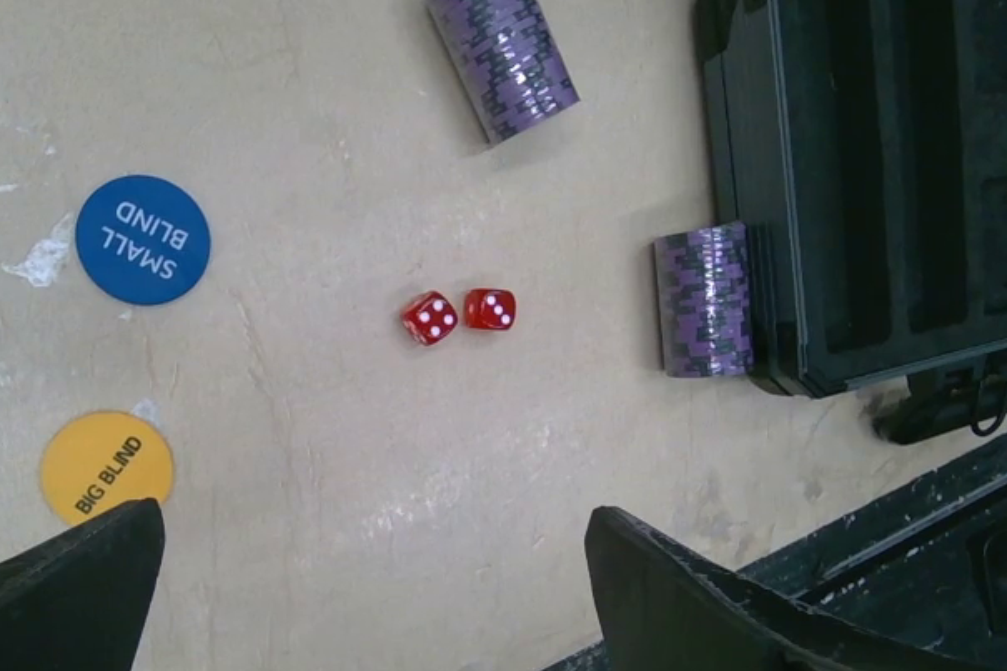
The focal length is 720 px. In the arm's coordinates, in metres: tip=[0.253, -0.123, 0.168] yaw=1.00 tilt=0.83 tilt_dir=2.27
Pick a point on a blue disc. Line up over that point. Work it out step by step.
Blue disc: pixel (142, 240)
Spot straight below the gripper: (269, 436)
Gap right in the picture ~ -0.049 m
Gap up in the picture ~ 0.077 m
Picture right, in the arm's axes = (cos(yaw), sin(yaw)) = (cos(1.00), sin(1.00)) = (0.540, 0.841)
Picture up, in the arm's axes = (-sin(yaw), cos(yaw)) = (-0.841, 0.540)
Move = gap right * picture right + gap up * picture up = -0.049 * (0.540, 0.841) + 0.077 * (-0.841, 0.540) = (-0.091, 0.000) m
Target = tip + move = (0.253, -0.123) + (-0.091, 0.000) = (0.162, -0.123) m
Distance to move = sqrt((-0.091)**2 + 0.000**2) = 0.091 m
Lined up before the move (within 0.02 m)? 0.091 >= 0.02, so no
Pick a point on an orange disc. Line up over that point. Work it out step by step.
Orange disc: pixel (105, 467)
Spot straight below the gripper: (269, 436)
Gap right in the picture ~ -0.063 m
Gap up in the picture ~ -0.011 m
Picture right, in the arm's axes = (cos(yaw), sin(yaw)) = (cos(1.00), sin(1.00)) = (0.540, 0.841)
Picture up, in the arm's axes = (-sin(yaw), cos(yaw)) = (-0.841, 0.540)
Move = gap right * picture right + gap up * picture up = -0.063 * (0.540, 0.841) + (-0.011) * (-0.841, 0.540) = (-0.025, -0.059) m
Target = tip + move = (0.253, -0.123) + (-0.025, -0.059) = (0.228, -0.182) m
Distance to move = sqrt((-0.025)**2 + (-0.059)**2) = 0.064 m
Lined up before the move (within 0.02 m)? 0.064 >= 0.02, so no
